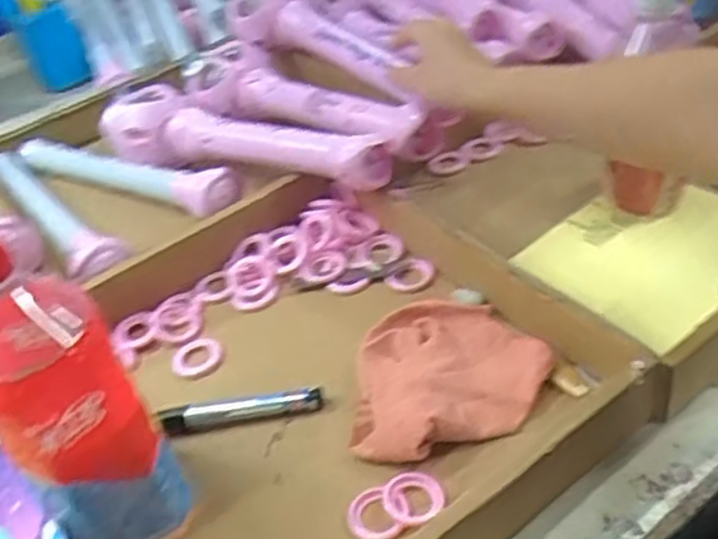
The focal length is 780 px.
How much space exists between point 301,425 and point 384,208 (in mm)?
210

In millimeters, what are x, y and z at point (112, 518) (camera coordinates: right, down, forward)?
(-144, 146, 458)

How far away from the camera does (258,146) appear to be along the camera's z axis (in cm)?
72.0

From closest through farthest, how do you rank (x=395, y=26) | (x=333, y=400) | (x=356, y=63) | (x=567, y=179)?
1. (x=333, y=400)
2. (x=567, y=179)
3. (x=356, y=63)
4. (x=395, y=26)

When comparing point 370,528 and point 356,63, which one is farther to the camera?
point 356,63

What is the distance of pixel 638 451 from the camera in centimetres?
48.3

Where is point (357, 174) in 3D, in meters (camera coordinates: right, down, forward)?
(-0.001, -0.078, 0.640)

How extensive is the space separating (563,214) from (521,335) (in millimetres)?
163

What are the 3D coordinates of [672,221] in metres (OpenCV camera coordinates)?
(0.261, -0.040, 0.638)

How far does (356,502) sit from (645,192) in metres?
0.35

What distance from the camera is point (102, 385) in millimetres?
414

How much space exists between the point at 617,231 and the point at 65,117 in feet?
2.05

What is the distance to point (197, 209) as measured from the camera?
0.74 metres

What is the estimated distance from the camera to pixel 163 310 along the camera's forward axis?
655mm

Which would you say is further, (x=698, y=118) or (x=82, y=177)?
(x=82, y=177)

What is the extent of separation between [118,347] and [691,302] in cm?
45.9

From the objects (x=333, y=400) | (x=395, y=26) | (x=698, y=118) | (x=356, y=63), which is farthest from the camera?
(x=395, y=26)

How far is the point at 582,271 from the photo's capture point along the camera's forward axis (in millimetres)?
611

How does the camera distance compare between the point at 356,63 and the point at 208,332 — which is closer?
the point at 208,332

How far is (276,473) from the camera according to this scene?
51.8 cm

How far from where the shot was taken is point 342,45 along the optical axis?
0.80 m

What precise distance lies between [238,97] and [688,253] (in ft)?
1.58

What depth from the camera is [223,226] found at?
2.252 ft
